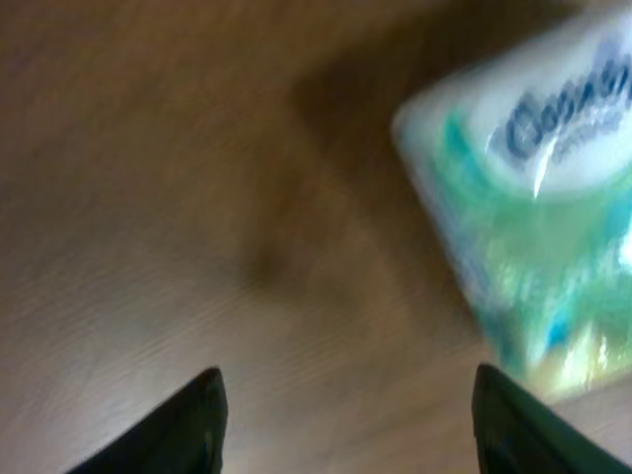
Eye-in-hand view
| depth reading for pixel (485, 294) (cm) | 8.5 |
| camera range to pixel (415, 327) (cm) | 11.8 |
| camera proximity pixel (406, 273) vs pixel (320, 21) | pixel (320, 21) |
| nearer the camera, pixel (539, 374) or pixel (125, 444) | pixel (125, 444) |
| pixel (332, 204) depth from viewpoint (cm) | 10.5 |
